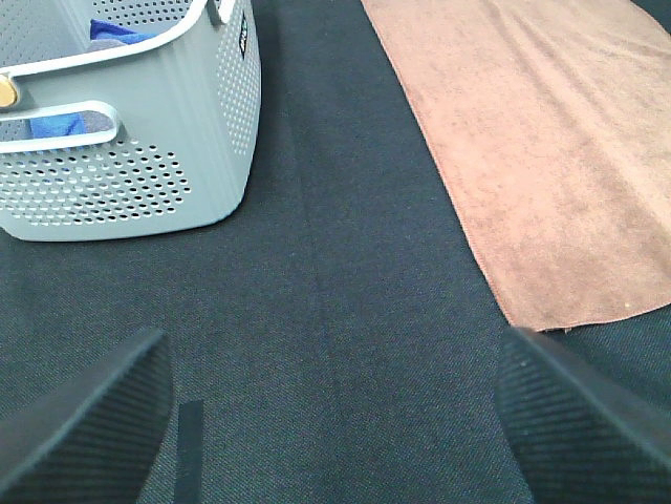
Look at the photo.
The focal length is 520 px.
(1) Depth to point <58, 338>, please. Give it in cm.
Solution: Approximately 42.1 cm
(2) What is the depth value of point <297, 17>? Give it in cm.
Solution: Approximately 68.6 cm
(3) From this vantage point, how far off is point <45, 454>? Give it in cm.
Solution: Approximately 7.0 cm
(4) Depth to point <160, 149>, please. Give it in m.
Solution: Approximately 0.406 m
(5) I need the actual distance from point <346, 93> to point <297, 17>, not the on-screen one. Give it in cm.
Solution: Approximately 18.1 cm
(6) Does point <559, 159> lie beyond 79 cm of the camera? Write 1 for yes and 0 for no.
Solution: 0
